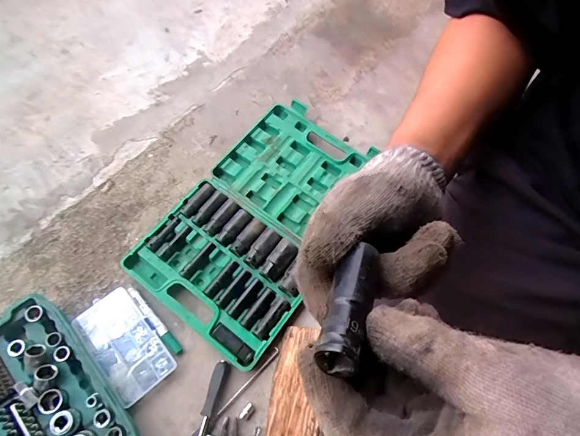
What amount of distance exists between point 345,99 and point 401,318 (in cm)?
73.4

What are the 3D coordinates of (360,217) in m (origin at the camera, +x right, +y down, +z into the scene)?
(0.044, 0.000, 0.221)

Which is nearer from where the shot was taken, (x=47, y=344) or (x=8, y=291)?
(x=47, y=344)

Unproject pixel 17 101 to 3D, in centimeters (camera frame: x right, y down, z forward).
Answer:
(-68.7, -29.2, 89.9)

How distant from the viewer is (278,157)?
2.422ft

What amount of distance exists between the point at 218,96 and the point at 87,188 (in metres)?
0.35

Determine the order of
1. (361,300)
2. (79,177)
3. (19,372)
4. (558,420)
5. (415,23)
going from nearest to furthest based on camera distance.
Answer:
(558,420)
(361,300)
(19,372)
(79,177)
(415,23)

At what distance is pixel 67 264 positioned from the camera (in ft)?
2.17

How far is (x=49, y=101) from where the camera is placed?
876 mm

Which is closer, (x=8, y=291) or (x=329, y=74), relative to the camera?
(x=8, y=291)

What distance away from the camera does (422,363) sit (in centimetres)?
16.1

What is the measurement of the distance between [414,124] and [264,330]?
428 millimetres

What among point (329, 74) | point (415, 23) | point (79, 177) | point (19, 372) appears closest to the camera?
point (19, 372)

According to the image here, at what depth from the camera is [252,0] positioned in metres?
1.01

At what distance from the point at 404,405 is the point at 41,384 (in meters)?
0.58

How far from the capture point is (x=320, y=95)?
2.742 ft

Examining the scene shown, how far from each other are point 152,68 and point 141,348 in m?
0.67

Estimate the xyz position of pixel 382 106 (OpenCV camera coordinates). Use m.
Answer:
(0.214, -0.256, 0.824)

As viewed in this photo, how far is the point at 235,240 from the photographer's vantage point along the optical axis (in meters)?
0.66

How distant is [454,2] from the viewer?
34.6 cm

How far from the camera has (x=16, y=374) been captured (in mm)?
542

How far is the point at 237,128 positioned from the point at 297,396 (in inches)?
21.31

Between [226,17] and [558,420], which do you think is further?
[226,17]
